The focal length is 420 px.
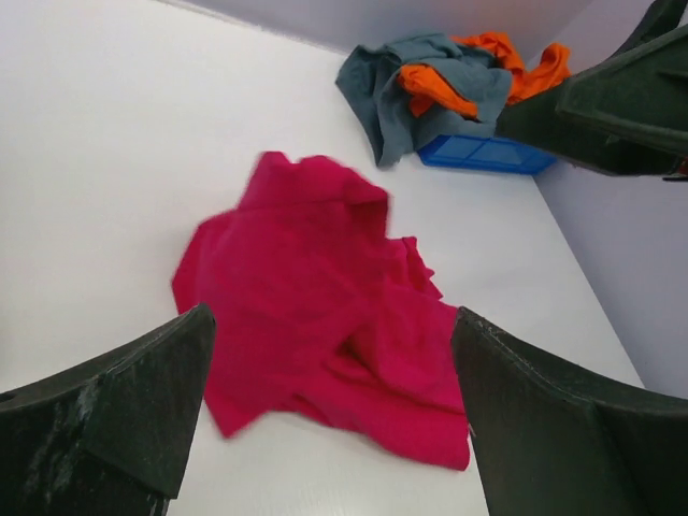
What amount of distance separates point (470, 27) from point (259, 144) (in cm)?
47.9

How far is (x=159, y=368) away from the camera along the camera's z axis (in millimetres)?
107

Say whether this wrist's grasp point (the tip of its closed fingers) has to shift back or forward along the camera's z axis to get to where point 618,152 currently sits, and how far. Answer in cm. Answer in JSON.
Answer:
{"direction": "forward", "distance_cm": 8.3}

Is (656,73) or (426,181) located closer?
(656,73)

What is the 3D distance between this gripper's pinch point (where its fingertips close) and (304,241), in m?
0.186

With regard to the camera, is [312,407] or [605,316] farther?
[605,316]

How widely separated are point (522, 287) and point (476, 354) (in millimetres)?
577

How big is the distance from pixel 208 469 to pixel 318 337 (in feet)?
0.430

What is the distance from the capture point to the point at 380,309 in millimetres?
397

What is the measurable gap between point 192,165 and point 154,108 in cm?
7.8

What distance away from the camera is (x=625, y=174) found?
0.771 feet

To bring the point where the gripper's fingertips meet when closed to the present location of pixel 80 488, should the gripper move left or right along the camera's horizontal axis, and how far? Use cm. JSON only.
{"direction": "left", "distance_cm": 4.2}

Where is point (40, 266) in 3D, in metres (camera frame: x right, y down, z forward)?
(-0.239, 0.002, 0.324)

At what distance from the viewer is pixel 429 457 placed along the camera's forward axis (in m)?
0.407

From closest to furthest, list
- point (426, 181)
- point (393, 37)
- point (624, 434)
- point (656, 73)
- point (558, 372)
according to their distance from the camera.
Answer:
point (624, 434), point (558, 372), point (656, 73), point (426, 181), point (393, 37)

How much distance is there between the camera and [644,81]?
0.154m

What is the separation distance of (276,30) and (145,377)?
645 millimetres

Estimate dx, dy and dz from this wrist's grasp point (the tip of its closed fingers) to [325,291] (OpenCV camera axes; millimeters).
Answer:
(-12, 5, 199)

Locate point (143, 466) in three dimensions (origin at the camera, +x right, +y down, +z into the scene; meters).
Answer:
(-0.048, 0.048, 0.099)

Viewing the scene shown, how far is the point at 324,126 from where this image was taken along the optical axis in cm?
57.8

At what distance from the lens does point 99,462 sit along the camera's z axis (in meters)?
0.081

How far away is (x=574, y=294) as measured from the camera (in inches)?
28.23

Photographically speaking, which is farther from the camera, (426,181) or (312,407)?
(426,181)

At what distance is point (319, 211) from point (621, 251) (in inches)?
26.05

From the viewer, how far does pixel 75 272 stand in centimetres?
33.5

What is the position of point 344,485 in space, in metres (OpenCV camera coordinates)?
(-0.002, 0.195, 0.367)

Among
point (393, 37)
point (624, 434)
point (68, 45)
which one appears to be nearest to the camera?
point (624, 434)
